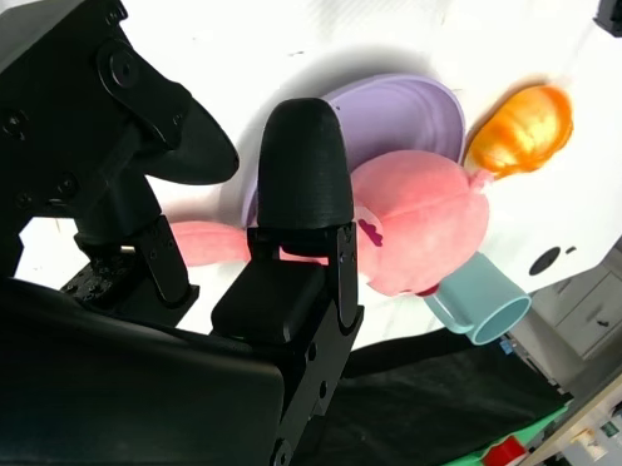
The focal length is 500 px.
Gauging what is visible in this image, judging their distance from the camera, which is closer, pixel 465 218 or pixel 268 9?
pixel 268 9

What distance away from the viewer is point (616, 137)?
1.938ft

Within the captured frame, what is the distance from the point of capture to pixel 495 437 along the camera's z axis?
1.00 metres

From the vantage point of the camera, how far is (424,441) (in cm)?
93.3

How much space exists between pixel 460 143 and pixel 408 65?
0.267ft

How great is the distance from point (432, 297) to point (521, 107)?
213 mm

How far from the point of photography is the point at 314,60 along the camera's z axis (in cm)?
32.0

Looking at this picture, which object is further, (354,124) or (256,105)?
(354,124)

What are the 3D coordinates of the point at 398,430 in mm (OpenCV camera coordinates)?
(165, 374, 924)

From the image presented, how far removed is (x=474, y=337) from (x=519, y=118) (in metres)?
0.23

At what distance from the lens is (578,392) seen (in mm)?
2069

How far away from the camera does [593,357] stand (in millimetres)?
2012

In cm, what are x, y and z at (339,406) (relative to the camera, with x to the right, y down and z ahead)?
(5.2, 32.1, 90.2)

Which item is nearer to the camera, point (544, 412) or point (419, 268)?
point (419, 268)

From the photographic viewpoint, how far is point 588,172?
0.62m

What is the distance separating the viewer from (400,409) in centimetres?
94.9

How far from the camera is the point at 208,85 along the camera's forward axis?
29.4 cm

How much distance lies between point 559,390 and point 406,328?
2.306 feet

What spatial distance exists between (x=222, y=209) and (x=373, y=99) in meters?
0.13

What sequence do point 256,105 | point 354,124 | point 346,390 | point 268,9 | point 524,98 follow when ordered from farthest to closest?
point 346,390 > point 524,98 > point 354,124 > point 256,105 > point 268,9

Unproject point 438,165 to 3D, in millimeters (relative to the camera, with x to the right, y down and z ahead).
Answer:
(87, -46, 343)

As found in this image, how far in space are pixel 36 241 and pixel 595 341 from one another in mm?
2193

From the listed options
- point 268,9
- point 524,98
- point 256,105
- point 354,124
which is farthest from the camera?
point 524,98
